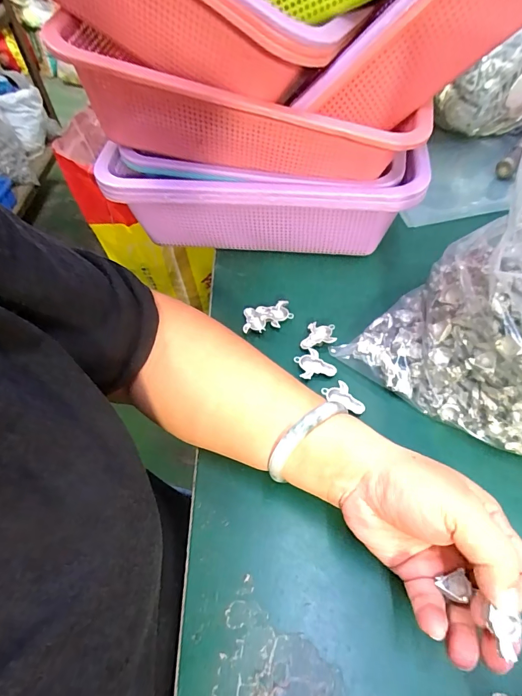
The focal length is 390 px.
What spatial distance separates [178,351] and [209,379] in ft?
0.099

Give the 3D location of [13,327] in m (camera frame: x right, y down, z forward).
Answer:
(-0.111, -0.008, 0.178)

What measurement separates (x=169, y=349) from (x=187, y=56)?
209mm

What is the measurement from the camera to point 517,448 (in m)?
0.279

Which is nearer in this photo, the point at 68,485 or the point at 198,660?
the point at 68,485

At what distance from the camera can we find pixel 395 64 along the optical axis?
12.08 inches

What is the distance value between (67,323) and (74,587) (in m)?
0.131

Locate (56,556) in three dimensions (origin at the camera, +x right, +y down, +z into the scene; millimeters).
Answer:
(-85, 87, 154)

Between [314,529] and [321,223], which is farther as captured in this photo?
[321,223]

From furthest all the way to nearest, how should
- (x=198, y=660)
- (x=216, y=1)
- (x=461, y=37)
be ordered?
(x=461, y=37)
(x=216, y=1)
(x=198, y=660)

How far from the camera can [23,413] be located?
0.167m

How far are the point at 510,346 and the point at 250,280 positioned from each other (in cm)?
24.4

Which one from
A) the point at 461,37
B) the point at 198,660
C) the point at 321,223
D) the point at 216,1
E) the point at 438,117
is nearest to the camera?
the point at 198,660

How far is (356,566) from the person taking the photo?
0.246 m

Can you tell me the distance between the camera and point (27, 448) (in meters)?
0.164

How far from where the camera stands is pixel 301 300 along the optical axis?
0.392 meters

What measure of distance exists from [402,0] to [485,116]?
0.324m

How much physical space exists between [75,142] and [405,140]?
75.3 centimetres

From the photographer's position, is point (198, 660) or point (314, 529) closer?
point (198, 660)

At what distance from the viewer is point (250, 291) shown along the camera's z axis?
15.72 inches

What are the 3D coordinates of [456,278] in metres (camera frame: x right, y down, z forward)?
(0.153, -0.051, 0.315)

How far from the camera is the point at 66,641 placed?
142 millimetres

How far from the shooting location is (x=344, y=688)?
0.670 feet
